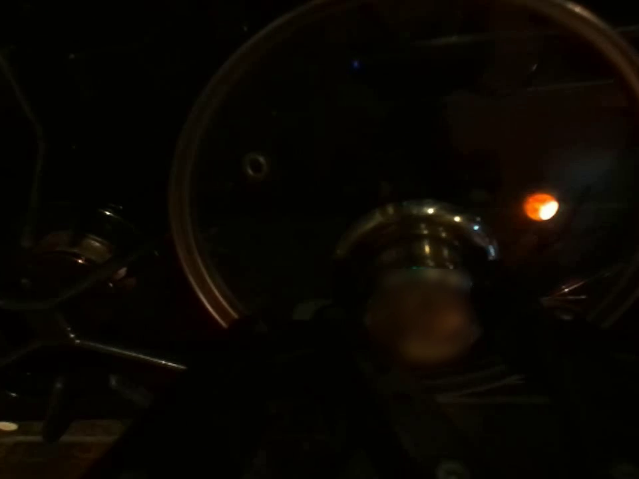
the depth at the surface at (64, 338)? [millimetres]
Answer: Approximately 270 millimetres.
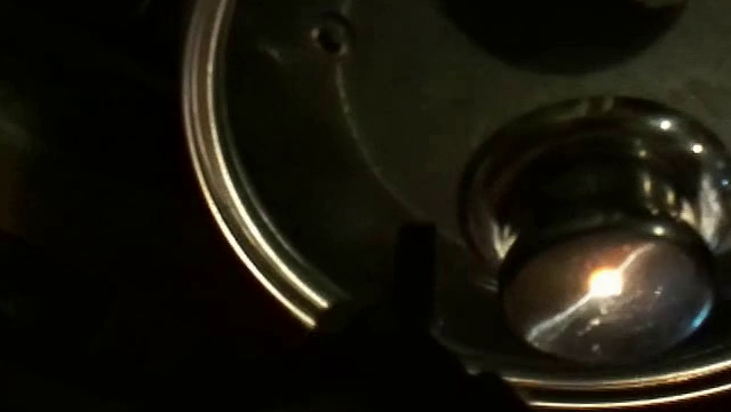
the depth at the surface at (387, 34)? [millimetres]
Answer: Approximately 214 millimetres.
